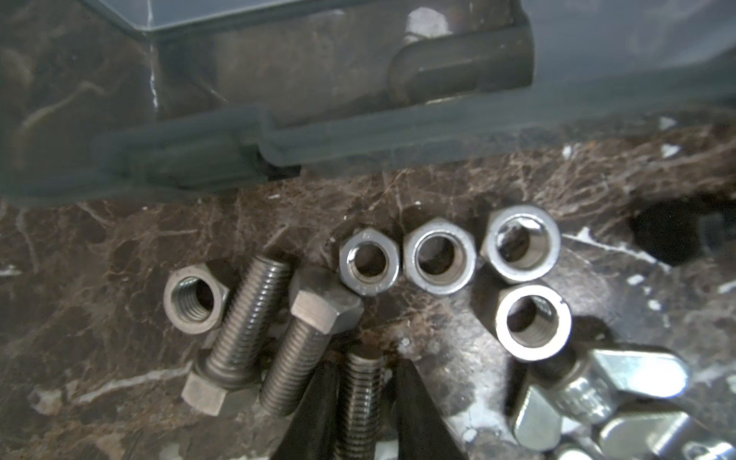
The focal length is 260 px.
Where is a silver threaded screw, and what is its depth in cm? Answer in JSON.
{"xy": [234, 357], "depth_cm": 9.1}
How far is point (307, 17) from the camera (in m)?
0.098
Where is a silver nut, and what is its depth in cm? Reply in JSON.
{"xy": [443, 283], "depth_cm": 8.8}
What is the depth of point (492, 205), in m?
0.097
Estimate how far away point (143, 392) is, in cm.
11.2
